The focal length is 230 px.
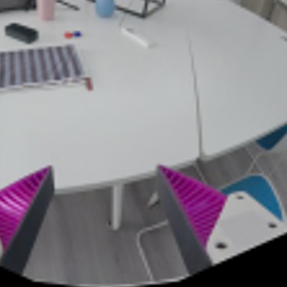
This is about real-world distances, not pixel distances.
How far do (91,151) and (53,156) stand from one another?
76 millimetres

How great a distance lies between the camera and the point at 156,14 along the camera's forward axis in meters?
1.01

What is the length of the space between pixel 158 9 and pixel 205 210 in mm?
1210

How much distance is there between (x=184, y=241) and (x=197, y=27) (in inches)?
44.67

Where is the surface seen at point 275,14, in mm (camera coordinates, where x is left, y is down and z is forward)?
(-2911, -2372, 3536)

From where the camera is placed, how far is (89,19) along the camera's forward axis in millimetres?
814

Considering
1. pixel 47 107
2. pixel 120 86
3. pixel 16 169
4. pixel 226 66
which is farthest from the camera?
pixel 226 66

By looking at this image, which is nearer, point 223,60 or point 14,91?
point 14,91

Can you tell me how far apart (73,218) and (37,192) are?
109.7 centimetres

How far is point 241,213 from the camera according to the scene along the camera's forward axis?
10.0 cm

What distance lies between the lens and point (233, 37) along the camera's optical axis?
3.447 ft

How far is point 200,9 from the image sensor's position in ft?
4.19

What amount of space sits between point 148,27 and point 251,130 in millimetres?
618

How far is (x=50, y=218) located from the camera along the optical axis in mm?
1074

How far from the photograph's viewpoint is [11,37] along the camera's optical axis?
0.61m

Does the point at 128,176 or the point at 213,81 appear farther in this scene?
the point at 213,81

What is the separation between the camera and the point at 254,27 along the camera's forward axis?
4.417ft

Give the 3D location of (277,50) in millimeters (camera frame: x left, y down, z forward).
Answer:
(-871, -499, 1143)

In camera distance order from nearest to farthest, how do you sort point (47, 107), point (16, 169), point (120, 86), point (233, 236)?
1. point (233, 236)
2. point (16, 169)
3. point (47, 107)
4. point (120, 86)

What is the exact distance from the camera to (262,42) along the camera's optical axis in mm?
1148

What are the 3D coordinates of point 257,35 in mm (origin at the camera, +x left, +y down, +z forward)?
(-781, -640, 1225)

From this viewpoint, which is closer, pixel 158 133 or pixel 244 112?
pixel 158 133

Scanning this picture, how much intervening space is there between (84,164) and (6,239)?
33.9cm
